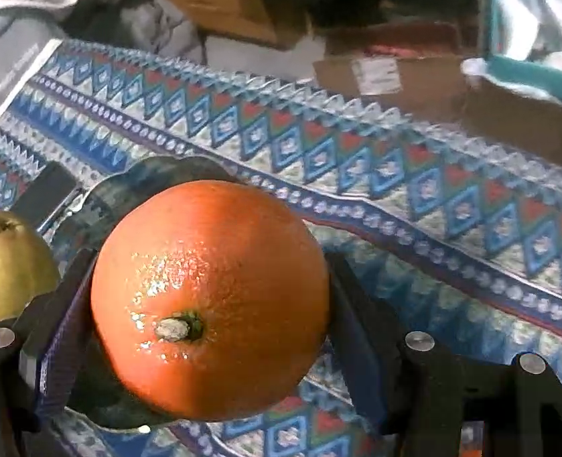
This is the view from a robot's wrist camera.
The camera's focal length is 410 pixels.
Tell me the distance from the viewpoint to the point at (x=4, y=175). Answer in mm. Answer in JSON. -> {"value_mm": 475}
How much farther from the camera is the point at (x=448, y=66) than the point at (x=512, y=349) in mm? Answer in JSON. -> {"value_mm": 336}
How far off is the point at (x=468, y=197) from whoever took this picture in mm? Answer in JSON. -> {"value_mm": 299}
